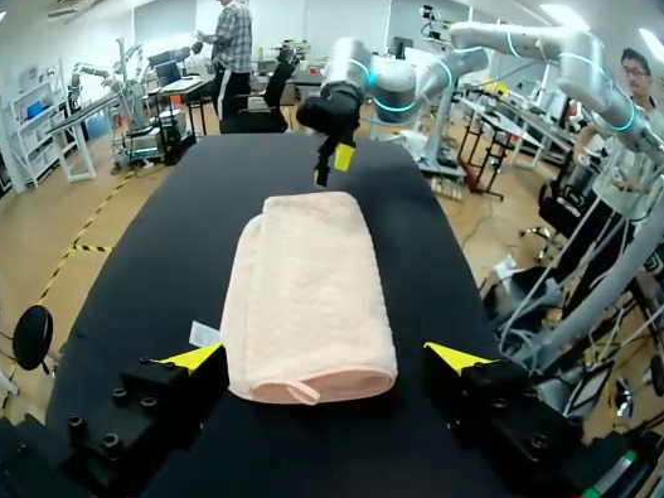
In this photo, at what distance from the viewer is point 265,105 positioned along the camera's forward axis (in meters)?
1.958

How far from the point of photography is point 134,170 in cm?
197.4

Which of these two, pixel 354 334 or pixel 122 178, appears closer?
pixel 354 334

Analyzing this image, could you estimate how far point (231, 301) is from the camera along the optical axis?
13.63 inches

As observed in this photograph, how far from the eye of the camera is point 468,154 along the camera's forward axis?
99.57 inches

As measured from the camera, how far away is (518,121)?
9.348 feet

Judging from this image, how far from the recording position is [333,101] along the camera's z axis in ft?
1.413

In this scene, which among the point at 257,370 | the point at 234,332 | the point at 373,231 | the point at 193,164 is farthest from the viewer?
the point at 193,164

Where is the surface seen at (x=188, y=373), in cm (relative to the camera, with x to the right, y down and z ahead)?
(-4.7, 4.2, 7.3)

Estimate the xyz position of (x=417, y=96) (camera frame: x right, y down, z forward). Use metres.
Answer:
(0.200, -0.347, 0.518)

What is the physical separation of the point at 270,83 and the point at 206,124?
1478 mm

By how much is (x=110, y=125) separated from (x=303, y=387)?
159.81 inches

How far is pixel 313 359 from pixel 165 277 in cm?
27.5

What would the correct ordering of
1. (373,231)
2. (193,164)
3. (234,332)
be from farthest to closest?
(193,164), (373,231), (234,332)

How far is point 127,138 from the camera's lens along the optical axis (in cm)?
187.1

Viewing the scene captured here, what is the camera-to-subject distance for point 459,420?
68 millimetres

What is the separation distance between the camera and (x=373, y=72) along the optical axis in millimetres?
476

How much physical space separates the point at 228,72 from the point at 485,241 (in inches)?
91.81

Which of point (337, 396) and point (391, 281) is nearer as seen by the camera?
point (337, 396)

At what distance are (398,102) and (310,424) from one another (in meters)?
0.598

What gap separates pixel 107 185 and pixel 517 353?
3.236 m

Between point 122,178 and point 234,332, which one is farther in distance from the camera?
point 122,178

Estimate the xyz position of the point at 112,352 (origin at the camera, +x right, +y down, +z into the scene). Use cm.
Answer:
(-30.1, 14.5, 25.6)
